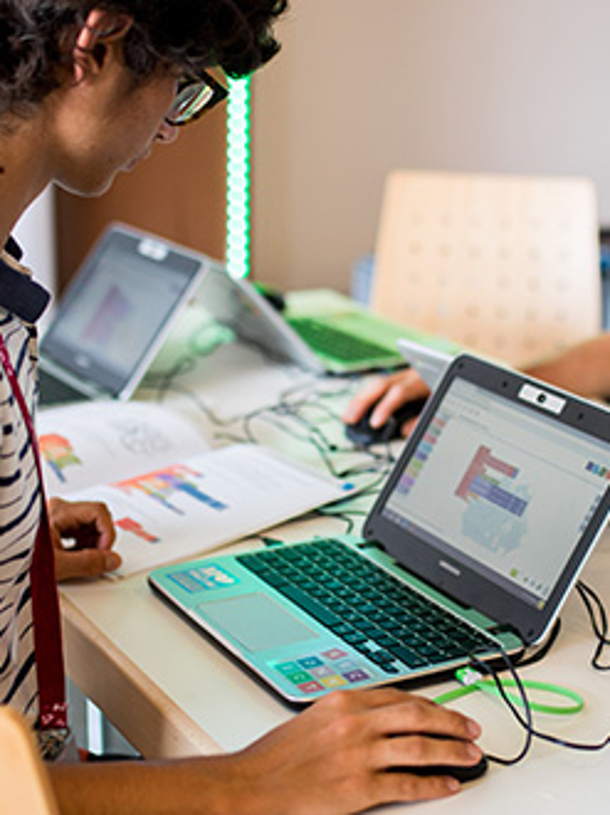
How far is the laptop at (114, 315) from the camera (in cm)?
202.1
